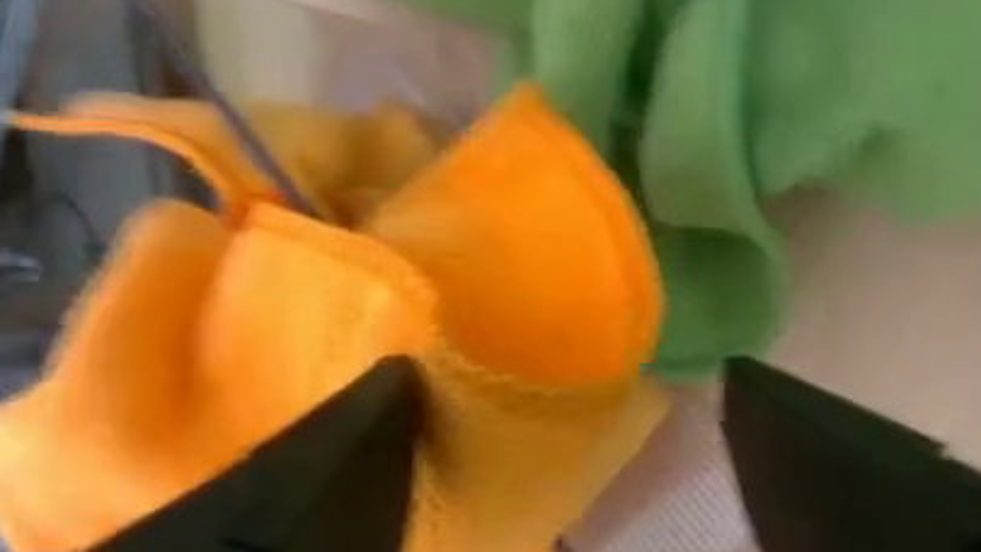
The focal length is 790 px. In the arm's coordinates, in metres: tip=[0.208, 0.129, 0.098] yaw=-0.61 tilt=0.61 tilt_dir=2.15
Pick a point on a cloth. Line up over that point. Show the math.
Cloth: at (839, 3)
Spot straight below the gripper: (583, 401)
Error right in the picture: about 0.021 m
Error up in the picture: about 0.060 m
Picture right, in the arm's axes = (cos(yaw), sin(yaw)) = (cos(-0.61), sin(-0.61)) = (0.820, -0.573)
Picture up, in the arm's axes = (-sin(yaw), cos(yaw)) = (0.573, 0.820)
Move = error right * picture right + error up * picture up = 0.021 * (0.820, -0.573) + 0.060 * (0.573, 0.820) = (0.052, 0.037) m
Goal = tip + move = (0.208, 0.129) + (0.052, 0.037) = (0.260, 0.166) m
Distance to move = sqrt(0.052^2 + 0.037^2) = 0.064 m
Lined up before the move (within 0.02 m)? 0.064 >= 0.02, so no
